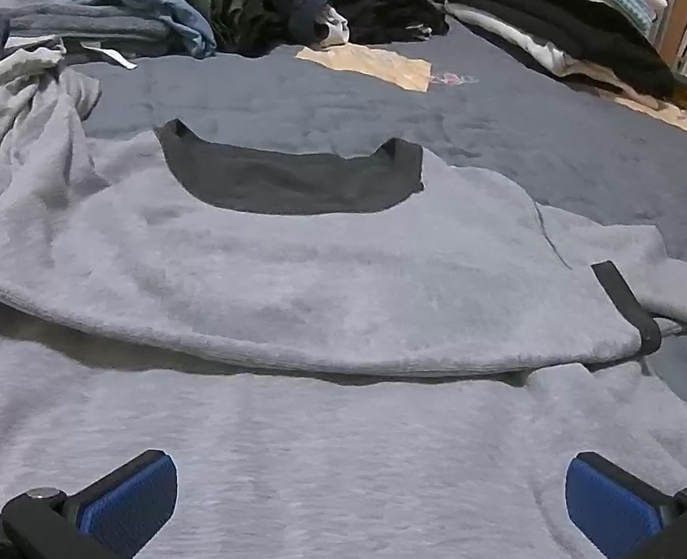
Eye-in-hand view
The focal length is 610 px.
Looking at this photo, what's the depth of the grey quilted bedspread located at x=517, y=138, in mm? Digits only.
675
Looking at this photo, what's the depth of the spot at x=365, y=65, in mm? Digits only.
832
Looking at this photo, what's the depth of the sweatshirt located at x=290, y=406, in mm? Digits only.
281
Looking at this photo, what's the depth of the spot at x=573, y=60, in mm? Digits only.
973
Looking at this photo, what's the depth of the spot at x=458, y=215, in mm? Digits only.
462
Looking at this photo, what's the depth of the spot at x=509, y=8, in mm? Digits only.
1082
